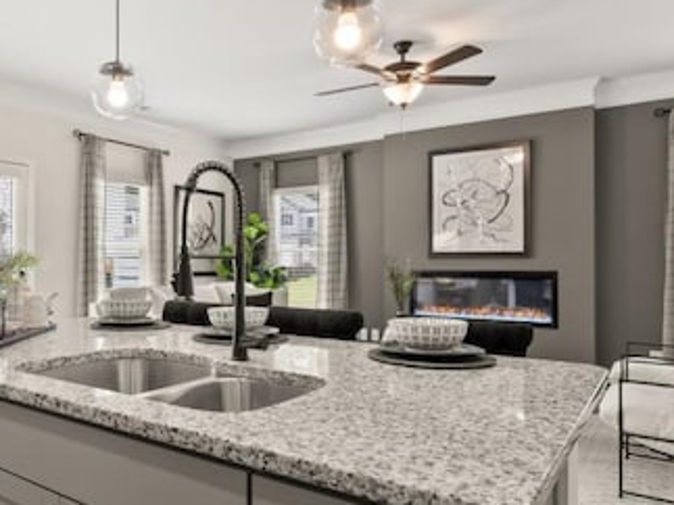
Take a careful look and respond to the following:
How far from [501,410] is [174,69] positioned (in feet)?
13.9

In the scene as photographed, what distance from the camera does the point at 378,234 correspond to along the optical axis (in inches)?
269

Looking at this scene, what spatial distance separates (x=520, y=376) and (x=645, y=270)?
461cm

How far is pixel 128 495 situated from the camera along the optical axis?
1.01 m

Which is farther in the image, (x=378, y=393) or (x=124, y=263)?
(x=124, y=263)

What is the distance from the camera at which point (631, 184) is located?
5.73 metres

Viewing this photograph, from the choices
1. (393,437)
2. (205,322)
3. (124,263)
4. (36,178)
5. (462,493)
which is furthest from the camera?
(124,263)

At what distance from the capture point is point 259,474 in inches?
34.8

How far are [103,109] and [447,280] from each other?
4.24 m

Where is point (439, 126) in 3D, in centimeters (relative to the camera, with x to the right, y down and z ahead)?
(94, -124, 626)

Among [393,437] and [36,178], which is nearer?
[393,437]

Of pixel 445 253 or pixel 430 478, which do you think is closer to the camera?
pixel 430 478

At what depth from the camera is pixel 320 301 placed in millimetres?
6910

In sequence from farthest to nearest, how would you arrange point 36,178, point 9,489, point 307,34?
1. point 36,178
2. point 307,34
3. point 9,489

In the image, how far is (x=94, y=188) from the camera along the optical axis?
5.40 meters

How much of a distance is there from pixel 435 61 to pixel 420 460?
11.3 ft

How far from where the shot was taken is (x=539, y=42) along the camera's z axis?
182 inches

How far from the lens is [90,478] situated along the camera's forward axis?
3.49ft

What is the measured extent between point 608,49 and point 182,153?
13.7 ft

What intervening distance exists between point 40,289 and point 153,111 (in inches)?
85.1

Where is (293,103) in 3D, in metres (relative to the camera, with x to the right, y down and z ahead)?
(-0.47, -1.46, 5.93)

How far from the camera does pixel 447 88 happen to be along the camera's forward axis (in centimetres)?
578

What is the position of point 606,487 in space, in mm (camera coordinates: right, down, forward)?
(1341, 1220, 3408)
